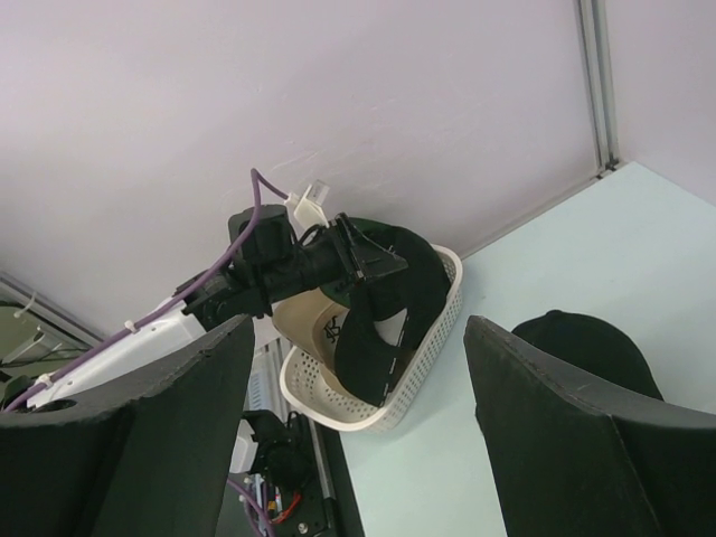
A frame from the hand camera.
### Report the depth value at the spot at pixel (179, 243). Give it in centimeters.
Roughly 77.1 cm from the viewpoint.

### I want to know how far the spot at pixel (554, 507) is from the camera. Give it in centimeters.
Maybe 8.2 cm.

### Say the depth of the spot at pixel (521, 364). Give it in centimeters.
Estimated at 9.8 cm.

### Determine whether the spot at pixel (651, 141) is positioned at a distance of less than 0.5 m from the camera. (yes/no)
No

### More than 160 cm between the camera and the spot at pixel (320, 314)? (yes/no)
No

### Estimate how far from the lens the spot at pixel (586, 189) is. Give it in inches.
Its depth is about 32.6 in.

